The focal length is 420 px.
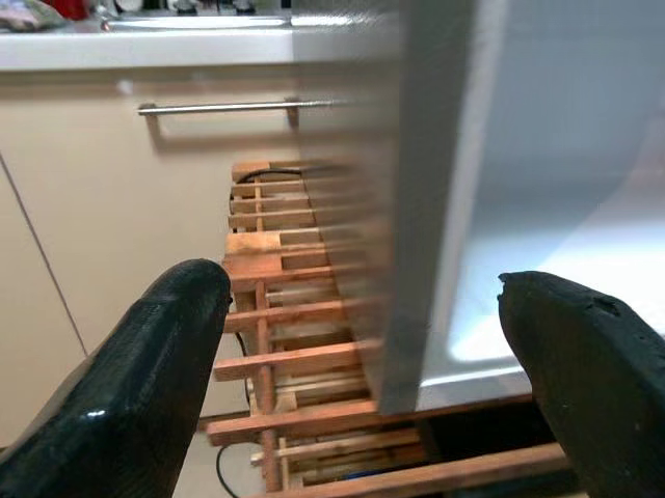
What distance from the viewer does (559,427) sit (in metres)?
0.08

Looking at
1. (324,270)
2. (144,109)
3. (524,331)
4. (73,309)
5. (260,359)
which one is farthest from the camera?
(73,309)

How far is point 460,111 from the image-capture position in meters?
0.15

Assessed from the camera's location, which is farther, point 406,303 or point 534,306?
point 406,303

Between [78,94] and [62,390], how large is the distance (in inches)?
22.78

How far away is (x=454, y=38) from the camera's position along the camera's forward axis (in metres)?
0.14

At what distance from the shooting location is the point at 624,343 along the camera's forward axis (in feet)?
0.21

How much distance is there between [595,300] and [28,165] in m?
0.67

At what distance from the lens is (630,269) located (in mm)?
305

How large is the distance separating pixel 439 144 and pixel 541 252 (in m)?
0.19

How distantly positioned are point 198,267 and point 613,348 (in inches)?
3.12

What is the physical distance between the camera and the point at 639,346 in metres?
0.07

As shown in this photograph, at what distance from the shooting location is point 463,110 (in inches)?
6.09

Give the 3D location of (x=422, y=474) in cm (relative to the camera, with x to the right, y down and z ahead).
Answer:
(4.6, 11.8, 21.4)

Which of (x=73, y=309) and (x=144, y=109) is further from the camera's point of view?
(x=73, y=309)

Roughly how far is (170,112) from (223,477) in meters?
0.69

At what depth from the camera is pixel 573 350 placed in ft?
0.25

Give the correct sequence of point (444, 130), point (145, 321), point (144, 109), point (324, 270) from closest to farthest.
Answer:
point (145, 321) < point (444, 130) < point (324, 270) < point (144, 109)

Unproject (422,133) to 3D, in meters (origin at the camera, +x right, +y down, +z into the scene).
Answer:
(0.032, -0.040, 0.151)

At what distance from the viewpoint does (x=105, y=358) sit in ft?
0.20

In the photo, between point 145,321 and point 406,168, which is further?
point 406,168

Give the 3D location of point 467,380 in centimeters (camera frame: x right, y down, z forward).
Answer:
(7.5, 7.6, 23.5)
